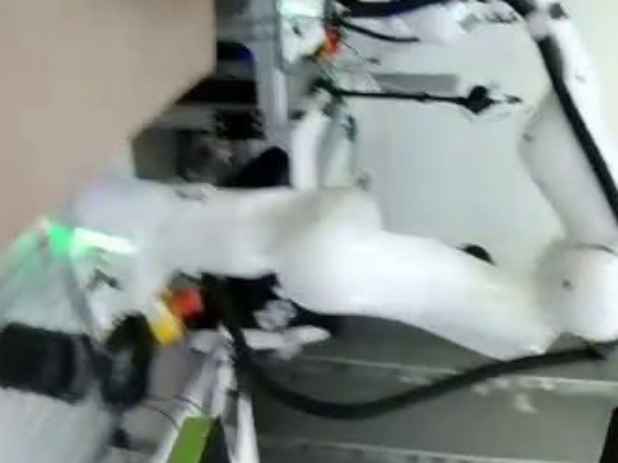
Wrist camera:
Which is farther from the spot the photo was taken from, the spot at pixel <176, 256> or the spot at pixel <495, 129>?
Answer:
the spot at pixel <495, 129>
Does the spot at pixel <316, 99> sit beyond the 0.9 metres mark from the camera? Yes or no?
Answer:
yes
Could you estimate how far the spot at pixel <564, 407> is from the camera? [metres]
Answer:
approx. 3.21 metres
